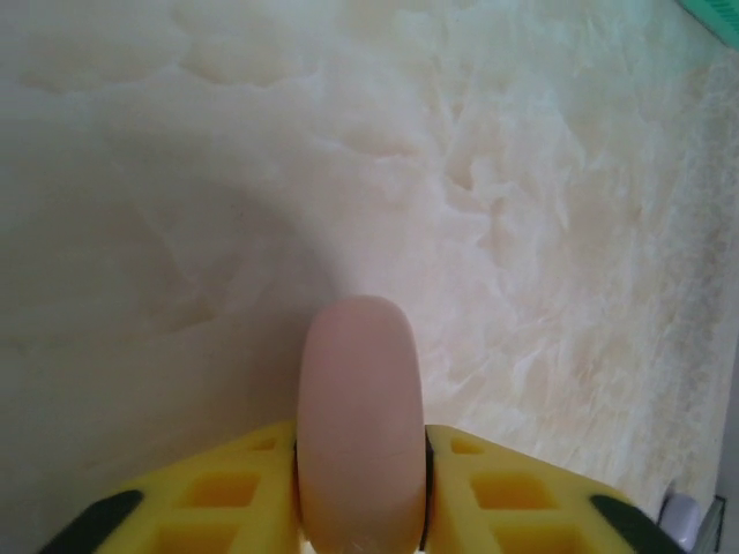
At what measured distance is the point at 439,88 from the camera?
4.77 inches

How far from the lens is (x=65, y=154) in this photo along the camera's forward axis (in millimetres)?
68

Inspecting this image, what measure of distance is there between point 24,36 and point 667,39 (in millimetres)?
281

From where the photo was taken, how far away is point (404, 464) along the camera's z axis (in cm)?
6.5

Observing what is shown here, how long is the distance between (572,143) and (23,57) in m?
0.174

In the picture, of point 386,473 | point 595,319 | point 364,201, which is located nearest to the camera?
point 386,473

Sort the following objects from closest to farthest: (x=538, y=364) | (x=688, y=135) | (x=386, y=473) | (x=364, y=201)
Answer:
1. (x=386, y=473)
2. (x=364, y=201)
3. (x=538, y=364)
4. (x=688, y=135)

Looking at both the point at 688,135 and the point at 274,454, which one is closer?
the point at 274,454

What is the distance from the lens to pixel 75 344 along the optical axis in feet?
0.236

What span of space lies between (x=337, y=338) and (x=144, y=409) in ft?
0.129

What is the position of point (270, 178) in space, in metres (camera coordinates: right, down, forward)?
(-0.018, -0.021, 0.091)

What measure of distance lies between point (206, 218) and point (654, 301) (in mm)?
285

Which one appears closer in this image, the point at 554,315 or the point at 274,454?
the point at 274,454

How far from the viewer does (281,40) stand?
89mm

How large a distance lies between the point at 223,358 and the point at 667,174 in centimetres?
28.0

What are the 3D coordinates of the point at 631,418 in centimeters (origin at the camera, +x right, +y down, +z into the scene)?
(16.6, 8.5, 27.7)

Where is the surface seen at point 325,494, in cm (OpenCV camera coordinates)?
(-0.5, 3.0, 6.4)

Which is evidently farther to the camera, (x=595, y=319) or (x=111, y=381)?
(x=595, y=319)

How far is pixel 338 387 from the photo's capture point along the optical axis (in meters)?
0.066

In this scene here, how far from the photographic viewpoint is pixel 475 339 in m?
0.149

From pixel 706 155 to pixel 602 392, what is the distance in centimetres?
20.2

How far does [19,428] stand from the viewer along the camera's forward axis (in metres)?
0.069

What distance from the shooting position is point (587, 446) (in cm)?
23.3
